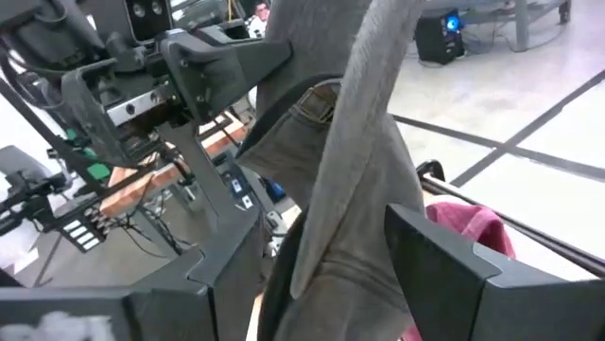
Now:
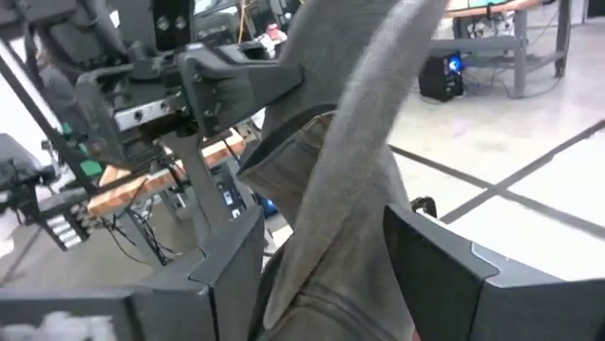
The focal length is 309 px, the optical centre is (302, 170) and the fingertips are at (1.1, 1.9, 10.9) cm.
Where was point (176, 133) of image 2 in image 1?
[169, 123]
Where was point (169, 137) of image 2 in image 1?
[164, 128]
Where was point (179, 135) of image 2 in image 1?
[173, 125]
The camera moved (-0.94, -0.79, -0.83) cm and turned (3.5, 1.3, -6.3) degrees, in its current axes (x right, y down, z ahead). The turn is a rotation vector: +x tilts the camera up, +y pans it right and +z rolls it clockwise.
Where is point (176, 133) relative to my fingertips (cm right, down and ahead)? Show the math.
Match in image 1: (169, 123)
Lens distortion: small
With the camera's turn undone = (169, 123) rotated by (-3.5, -1.3, 6.3) degrees = (167, 127)
Shift in x = 167 - 176 = -9 px, too small to triangulate
Estimated depth ≈ 23.7 cm
Right of the camera = (x - centre x) × depth / focal length = (176 - 302) × 23.7 / 309 = -9.7 cm
Down from the camera = (y - centre y) × depth / focal length = (133 - 170) × 23.7 / 309 = -2.8 cm
From the fingertips = (right, down, depth) - fingertips = (-9.7, -2.8, 23.7) - (1.1, 1.9, 10.9) = (-10.8, -4.7, 12.8) cm
Would the fingertips close on that exact spot? no
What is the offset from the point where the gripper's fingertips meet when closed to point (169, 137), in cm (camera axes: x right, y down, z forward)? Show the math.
Match in image 1: (164, 128)
Lens distortion: small
With the camera's turn undone = (164, 128) rotated by (-3.5, -1.3, 6.3) degrees = (161, 131)
Shift in x = 161 - 169 = -8 px, too small to triangulate
Estimated depth ≈ 23.6 cm
Right of the camera = (x - centre x) × depth / focal length = (169 - 302) × 23.6 / 309 = -10.2 cm
Down from the camera = (y - centre y) × depth / focal length = (137 - 170) × 23.6 / 309 = -2.5 cm
From the fingertips = (right, down, depth) - fingertips = (-10.2, -2.5, 23.6) - (1.1, 1.9, 10.9) = (-11.3, -4.4, 12.7) cm
Would the fingertips close on that exact spot? no
